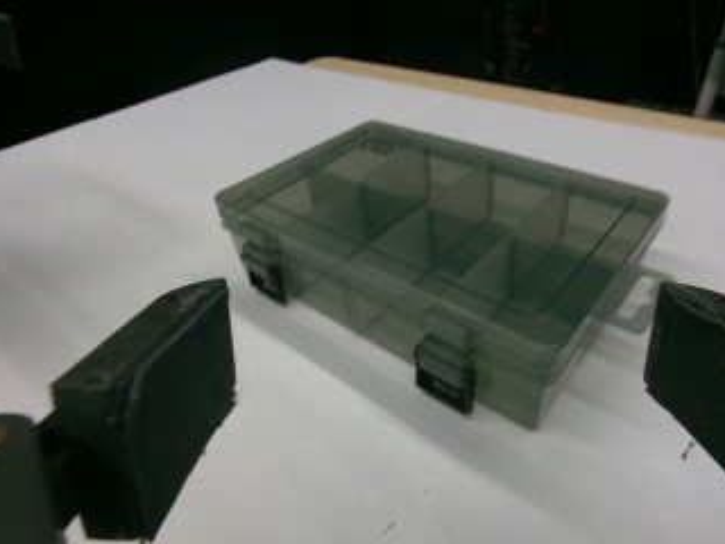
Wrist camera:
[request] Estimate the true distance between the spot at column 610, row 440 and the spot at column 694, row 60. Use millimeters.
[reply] Straight line: 1876 mm.
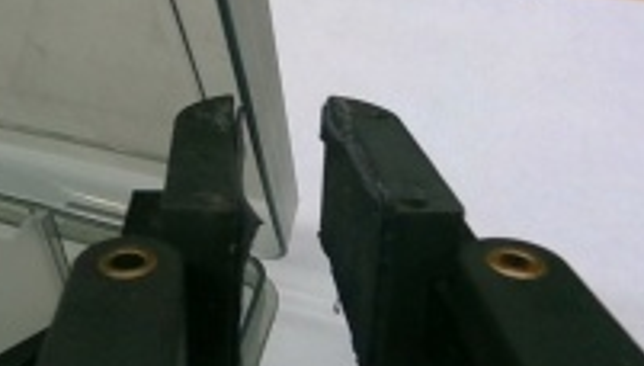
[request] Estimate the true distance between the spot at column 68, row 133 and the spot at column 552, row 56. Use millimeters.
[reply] Straight line: 175 mm.
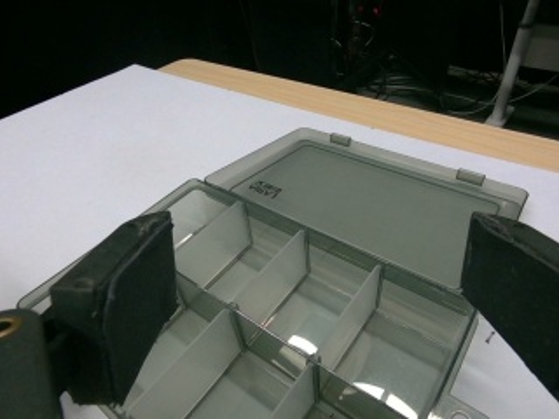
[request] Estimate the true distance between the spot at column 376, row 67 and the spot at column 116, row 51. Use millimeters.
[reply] Straight line: 1306 mm.
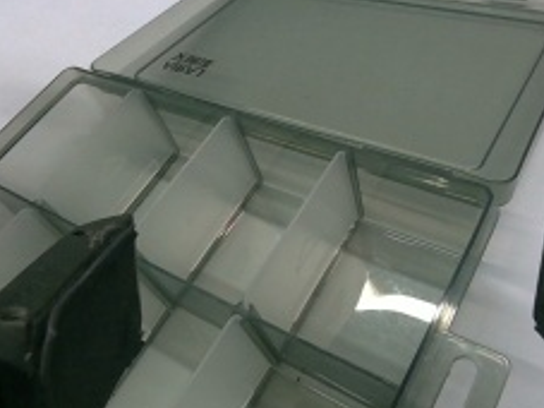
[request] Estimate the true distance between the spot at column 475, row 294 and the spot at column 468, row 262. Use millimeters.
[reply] Straight line: 41 mm.
